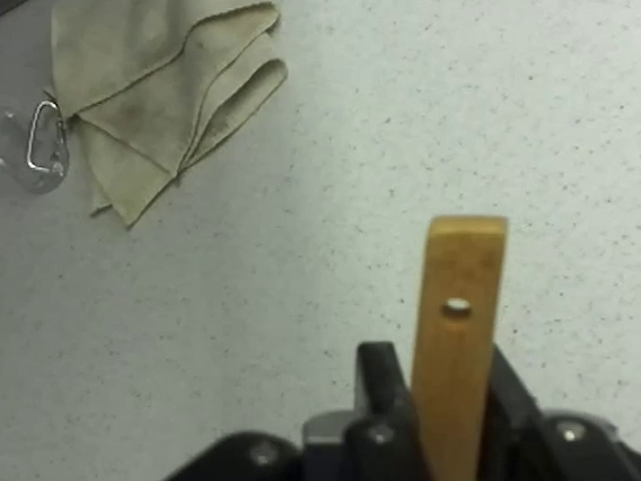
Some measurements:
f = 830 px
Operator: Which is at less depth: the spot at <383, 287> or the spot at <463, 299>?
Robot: The spot at <463, 299>.
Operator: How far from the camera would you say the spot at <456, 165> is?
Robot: Approximately 38.5 centimeters.
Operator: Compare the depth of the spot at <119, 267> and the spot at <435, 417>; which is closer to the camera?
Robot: The spot at <435, 417>.
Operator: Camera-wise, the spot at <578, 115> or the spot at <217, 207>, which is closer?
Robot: The spot at <578, 115>.
